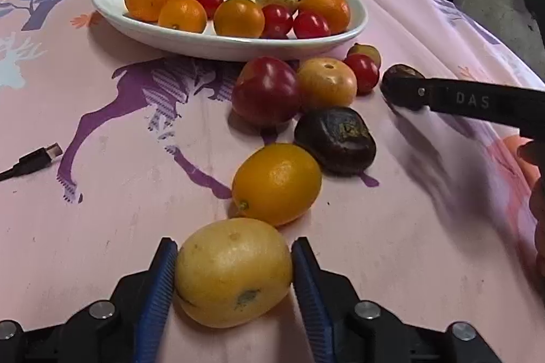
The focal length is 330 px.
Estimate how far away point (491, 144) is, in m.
0.210
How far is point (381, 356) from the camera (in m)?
0.056
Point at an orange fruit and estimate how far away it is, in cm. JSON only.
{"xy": [276, 183], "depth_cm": 14.0}
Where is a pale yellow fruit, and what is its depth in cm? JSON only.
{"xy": [234, 272], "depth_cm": 9.9}
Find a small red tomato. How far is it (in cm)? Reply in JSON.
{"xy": [362, 73], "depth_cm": 22.3}
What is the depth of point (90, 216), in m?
0.149
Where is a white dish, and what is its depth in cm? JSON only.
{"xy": [129, 21], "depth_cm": 20.4}
